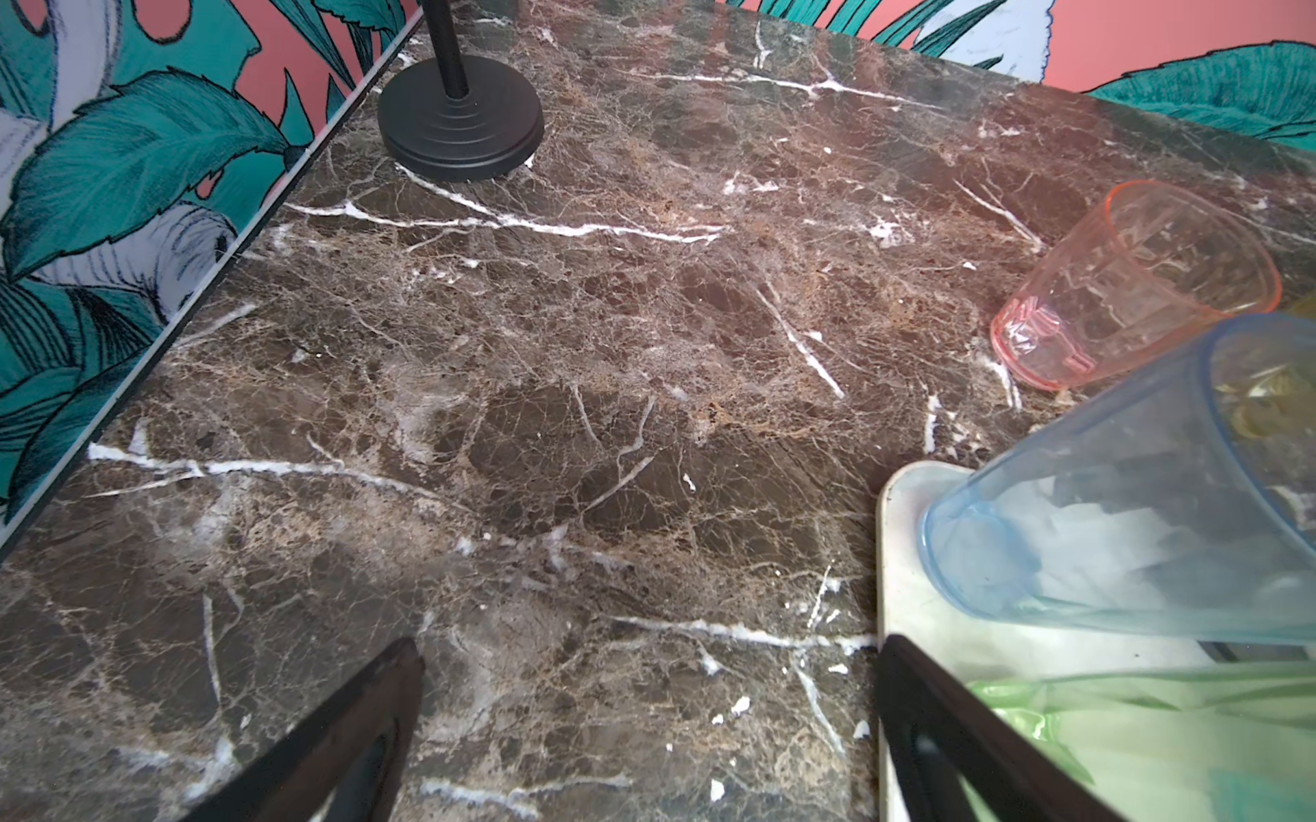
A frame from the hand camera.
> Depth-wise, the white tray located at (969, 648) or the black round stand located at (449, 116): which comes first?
white tray
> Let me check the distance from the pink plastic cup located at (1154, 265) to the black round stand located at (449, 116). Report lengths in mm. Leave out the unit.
449
